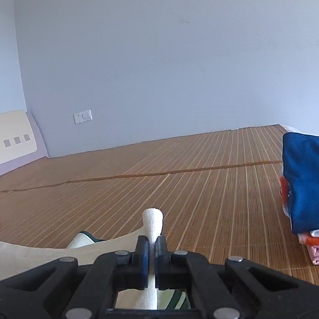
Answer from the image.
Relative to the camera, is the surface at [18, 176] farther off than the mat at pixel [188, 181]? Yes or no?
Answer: Yes.
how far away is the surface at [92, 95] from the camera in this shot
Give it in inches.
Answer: 76.3 in.
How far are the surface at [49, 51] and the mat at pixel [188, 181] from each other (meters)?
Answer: 1.951 m.
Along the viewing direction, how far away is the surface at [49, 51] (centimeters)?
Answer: 196.4 cm.
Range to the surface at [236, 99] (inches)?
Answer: 63.4 in.
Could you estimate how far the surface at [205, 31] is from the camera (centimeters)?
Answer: 155.3 cm.
